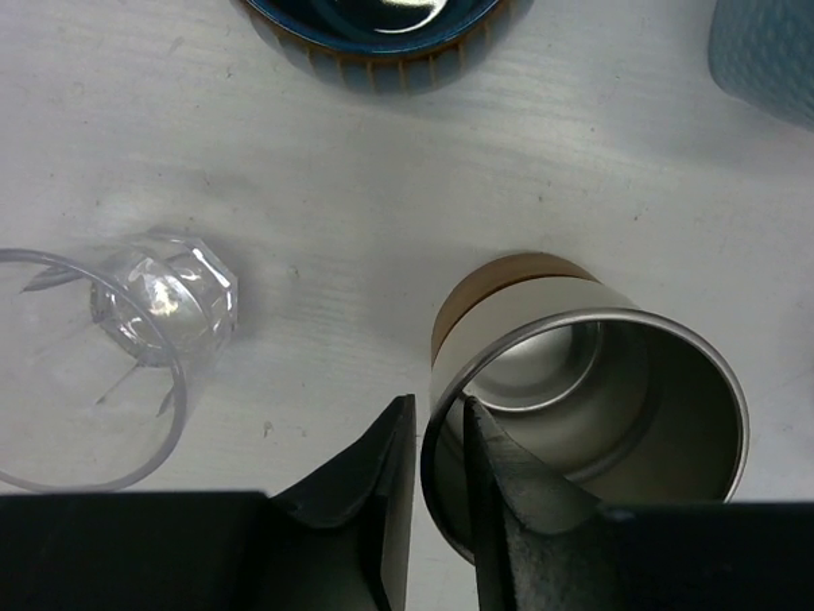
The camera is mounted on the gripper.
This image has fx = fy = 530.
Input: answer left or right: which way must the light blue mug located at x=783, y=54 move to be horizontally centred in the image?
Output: left
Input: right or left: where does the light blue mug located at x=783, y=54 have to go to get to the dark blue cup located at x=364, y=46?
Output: left
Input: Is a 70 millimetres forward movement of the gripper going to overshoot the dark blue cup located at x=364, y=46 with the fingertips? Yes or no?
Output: yes
